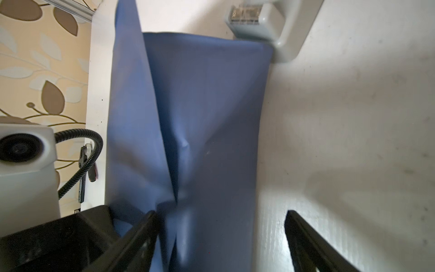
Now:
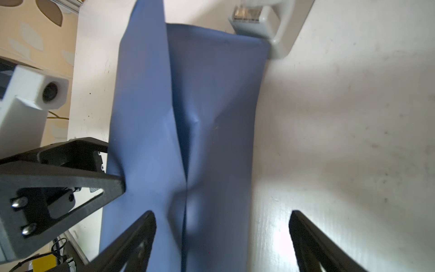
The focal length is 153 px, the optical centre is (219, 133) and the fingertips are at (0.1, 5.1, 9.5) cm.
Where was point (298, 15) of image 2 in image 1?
[307, 11]
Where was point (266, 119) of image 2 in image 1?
[271, 131]
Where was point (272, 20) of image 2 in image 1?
[275, 20]
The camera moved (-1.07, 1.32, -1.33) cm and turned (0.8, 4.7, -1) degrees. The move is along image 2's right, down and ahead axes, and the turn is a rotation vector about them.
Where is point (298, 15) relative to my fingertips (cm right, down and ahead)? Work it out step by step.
Same point in image 1: (307, 11)
Lens distortion: small
Corrected for the turn = (307, 11) rotated by (-0.8, -4.7, 1) degrees = (292, 21)
Parallax in x = 292 − 298 = -6 px, too small to triangulate
Depth by eye ≈ 12.0 cm
Right of the camera ≈ 6.2 cm
Down from the camera ≈ -8.7 cm
From the fingertips = (right, down, depth) − fingertips = (6.2, -8.7, 12.0) − (0.1, 5.1, 9.5) = (6.1, -13.8, 2.5) cm
If I closed now, would that point be between the fingertips? no
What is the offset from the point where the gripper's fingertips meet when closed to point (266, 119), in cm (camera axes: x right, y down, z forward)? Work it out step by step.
Same point in image 1: (271, 131)
Lens distortion: small
Corrected for the turn = (271, 131) rotated by (-0.8, -4.7, 1) degrees = (257, 134)
Parallax in y = 134 − 119 = 15 px
Pixels from centre = 134 − 133 = 1 px
Depth = (focal length × move down − pixels from centre × move ahead) ÷ parallax = (153 × 1.32 − 1 × (-1.33)) ÷ 15 = (201.96 − (-1.33)) ÷ 15 = 203.29 ÷ 15 = 13.6 cm
Right of the camera = (x − centre x) × depth ÷ focal length = (266 − 219) × 13.6 ÷ 153 = 4.2 cm
Down from the camera = (y − centre y) × depth ÷ focal length = (119 − 133) × 13.6 ÷ 153 = -1.2 cm
From the fingertips = (right, down, depth) − fingertips = (4.2, -1.2, 13.6) − (0.1, 5.1, 9.5) = (4.1, -6.3, 4.1) cm
If I closed now, would that point be between the fingertips? no
